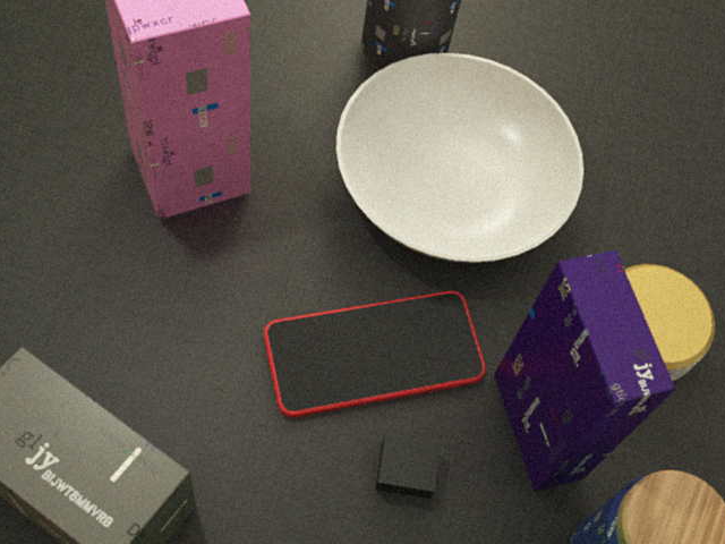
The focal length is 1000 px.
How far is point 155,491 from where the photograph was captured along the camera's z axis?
0.580m

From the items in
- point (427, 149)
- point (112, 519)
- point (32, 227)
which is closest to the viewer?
point (112, 519)

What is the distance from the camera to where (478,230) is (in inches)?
30.25

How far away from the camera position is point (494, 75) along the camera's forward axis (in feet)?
2.634

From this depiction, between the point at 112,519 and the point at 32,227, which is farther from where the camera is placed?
the point at 32,227

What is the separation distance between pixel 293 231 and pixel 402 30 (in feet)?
0.594

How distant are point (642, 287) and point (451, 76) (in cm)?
23.2

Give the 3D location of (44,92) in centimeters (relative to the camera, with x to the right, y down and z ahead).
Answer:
(-24.9, -14.1, 79.3)

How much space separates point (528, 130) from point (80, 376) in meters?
0.392

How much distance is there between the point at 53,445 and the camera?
0.587 m

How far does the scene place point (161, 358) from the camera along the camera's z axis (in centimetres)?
69.9

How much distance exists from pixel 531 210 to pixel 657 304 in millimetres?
122

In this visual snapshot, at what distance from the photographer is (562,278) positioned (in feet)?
1.852

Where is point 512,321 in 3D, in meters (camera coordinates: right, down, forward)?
(0.112, 0.037, 0.739)

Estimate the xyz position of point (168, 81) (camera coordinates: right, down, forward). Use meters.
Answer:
(-0.119, -0.117, 0.618)

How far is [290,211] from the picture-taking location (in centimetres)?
76.5

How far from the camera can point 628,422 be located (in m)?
0.574

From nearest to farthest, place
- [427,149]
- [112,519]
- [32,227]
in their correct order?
[112,519] → [32,227] → [427,149]

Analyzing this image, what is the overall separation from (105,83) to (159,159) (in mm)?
155

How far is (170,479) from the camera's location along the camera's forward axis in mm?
584

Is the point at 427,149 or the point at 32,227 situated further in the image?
the point at 427,149

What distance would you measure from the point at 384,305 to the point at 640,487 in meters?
0.234
